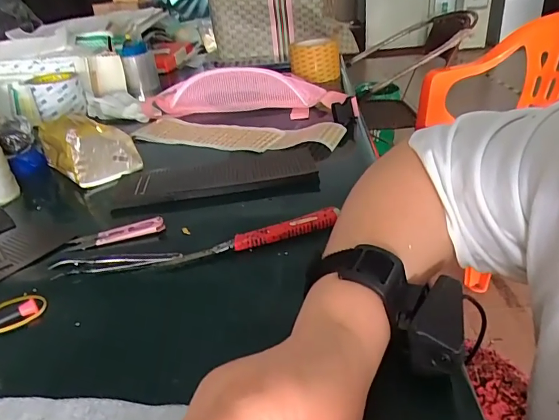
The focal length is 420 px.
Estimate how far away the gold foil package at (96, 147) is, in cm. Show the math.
Endpoints: (43, 151), (138, 151)
Real size ≈ 13.9 cm
Size in pixels = 138 - 43 = 95 px
Depth = focal length × real size / size in pixels = 420 × 13.9 / 95 = 61.5 cm
